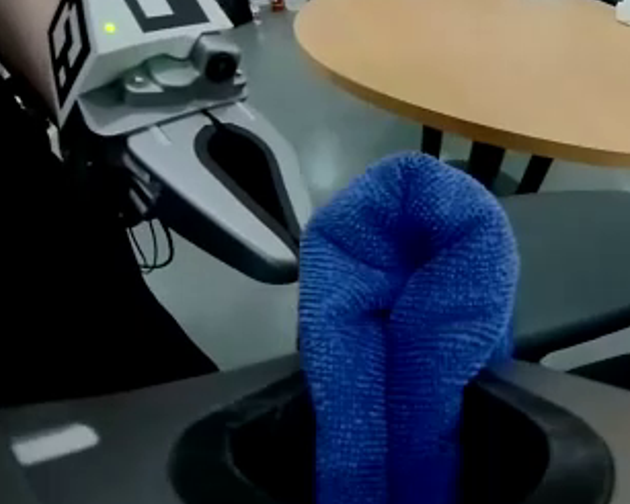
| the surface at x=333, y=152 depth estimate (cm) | 143.7 |
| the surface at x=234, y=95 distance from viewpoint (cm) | 18.3 |
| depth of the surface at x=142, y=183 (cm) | 15.3 |
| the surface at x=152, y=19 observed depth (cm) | 13.3 |
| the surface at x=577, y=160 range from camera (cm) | 24.7 |
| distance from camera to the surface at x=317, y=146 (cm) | 148.4 |
